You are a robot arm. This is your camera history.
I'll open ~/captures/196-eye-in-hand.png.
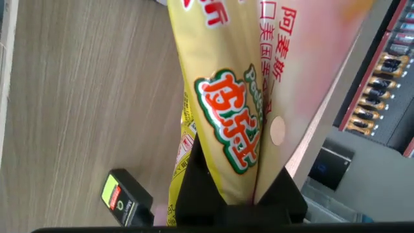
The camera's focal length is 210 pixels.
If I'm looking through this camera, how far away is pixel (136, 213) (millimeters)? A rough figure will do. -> 344 mm.
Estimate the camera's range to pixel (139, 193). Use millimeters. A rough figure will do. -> 364 mm.
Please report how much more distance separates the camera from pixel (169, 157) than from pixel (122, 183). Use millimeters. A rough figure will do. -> 105 mm.
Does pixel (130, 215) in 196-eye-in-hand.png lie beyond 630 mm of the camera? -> Nope.
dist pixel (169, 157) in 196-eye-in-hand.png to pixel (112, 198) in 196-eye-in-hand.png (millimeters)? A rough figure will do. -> 142 mm.
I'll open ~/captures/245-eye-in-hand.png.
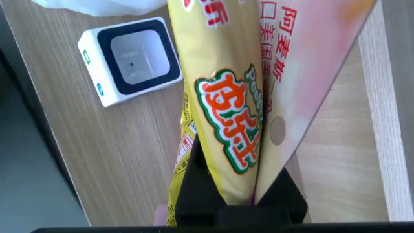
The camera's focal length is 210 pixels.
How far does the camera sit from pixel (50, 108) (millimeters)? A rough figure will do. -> 258 mm.
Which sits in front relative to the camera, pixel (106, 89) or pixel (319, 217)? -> Pixel (106, 89).
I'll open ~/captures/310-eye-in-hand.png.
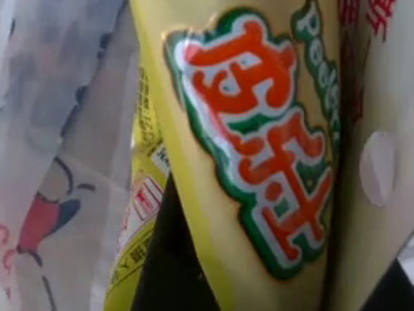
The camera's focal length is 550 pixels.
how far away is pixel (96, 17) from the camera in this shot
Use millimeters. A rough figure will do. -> 228 mm.
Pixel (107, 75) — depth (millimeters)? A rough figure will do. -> 236 mm.
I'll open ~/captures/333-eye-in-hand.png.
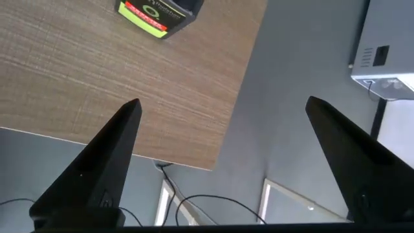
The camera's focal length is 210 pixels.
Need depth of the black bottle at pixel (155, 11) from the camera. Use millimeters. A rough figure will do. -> 198 mm.
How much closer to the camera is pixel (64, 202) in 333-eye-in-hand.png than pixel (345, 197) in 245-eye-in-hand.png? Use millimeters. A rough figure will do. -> 353 mm.
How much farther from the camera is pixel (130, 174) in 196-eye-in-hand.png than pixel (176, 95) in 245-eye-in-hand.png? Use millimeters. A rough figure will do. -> 72 mm.
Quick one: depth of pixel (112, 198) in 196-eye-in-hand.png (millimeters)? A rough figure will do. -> 376 mm.
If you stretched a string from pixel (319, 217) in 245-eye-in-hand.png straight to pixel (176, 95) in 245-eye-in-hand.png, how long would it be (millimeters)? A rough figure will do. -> 428 mm.
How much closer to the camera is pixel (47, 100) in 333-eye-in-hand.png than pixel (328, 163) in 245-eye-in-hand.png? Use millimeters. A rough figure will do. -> 197 mm.
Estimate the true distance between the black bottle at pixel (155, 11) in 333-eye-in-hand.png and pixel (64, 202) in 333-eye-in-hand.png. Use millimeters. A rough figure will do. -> 182 mm.
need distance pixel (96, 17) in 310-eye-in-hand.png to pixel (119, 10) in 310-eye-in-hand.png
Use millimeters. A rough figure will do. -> 11 mm.
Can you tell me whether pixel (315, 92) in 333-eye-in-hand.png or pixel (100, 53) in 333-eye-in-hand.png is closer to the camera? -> Pixel (100, 53) in 333-eye-in-hand.png.
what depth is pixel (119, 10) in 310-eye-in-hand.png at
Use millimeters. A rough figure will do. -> 234 mm.
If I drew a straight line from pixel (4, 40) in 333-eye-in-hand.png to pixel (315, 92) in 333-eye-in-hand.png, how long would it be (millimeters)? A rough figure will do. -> 1695 mm.
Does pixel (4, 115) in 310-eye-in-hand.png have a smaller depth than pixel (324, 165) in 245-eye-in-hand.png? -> Yep.
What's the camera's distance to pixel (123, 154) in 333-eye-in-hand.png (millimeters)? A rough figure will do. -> 98 mm.
